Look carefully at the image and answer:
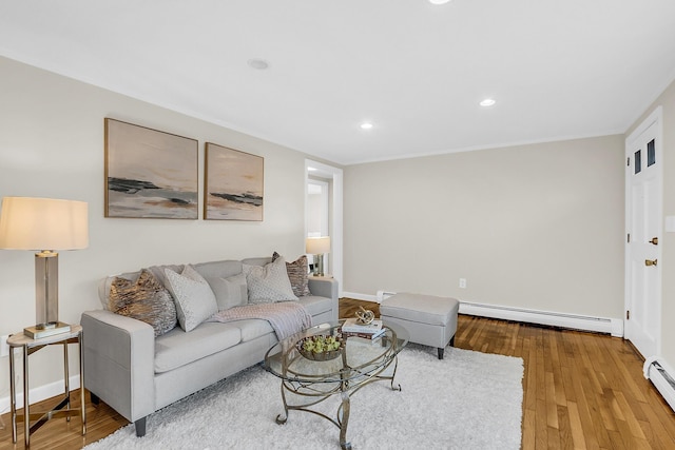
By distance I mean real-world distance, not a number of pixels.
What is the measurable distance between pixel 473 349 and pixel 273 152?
3.20 m

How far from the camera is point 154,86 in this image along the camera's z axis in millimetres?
2752

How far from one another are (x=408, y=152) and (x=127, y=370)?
167 inches

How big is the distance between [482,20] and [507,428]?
2.35m

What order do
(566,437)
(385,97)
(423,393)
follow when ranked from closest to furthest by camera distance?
(566,437)
(423,393)
(385,97)

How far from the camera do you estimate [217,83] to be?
2688 millimetres

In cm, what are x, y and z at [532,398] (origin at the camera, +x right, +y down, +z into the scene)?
(138, 123, 241)

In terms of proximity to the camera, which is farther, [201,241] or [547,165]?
[547,165]

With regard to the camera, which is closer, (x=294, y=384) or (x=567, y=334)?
(x=294, y=384)

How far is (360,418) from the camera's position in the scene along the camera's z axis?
211 centimetres

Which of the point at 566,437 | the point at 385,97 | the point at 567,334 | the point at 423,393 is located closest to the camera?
the point at 566,437

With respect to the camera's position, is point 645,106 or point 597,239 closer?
point 645,106

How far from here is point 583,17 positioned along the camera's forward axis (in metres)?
1.81

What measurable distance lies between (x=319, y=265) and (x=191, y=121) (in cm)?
235

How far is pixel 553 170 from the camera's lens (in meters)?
4.18

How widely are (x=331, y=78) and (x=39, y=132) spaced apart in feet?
6.82

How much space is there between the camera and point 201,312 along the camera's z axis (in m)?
2.56

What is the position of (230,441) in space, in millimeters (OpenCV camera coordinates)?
(-601, 1214, 1907)

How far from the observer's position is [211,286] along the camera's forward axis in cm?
293

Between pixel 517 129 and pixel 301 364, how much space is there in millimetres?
3439

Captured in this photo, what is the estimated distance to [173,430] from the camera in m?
2.01

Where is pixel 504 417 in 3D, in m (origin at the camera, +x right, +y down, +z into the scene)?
(1.06, 1.22, 2.15)

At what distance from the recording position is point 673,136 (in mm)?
2555
